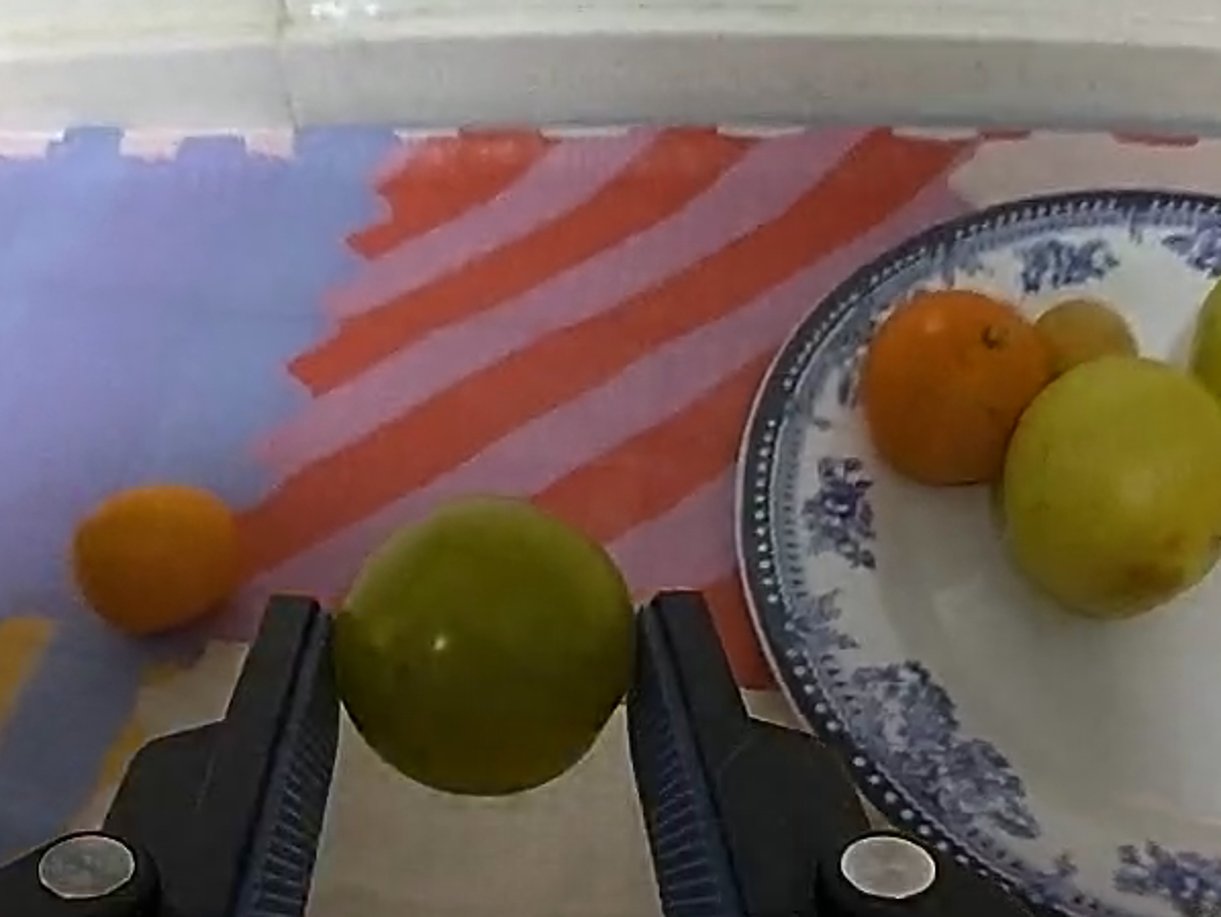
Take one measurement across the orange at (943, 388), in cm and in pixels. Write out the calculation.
Actual size ≈ 4.1 cm
Endpoints: (899, 470), (993, 298)
Size in the image = sqrt((993 - 899)^2 + (470 - 298)^2) = 196 px
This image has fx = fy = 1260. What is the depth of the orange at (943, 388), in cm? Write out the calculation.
Depth = focal length * actual size / size in the image = 1260 * 4.1 / 196 = 26.4 cm
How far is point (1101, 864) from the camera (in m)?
0.176
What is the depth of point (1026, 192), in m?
0.325
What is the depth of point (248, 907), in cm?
7.8
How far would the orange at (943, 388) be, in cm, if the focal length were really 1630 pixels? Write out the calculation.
Depth = focal length * actual size / size in the image = 1630 * 4.1 / 196 = 34.1 cm
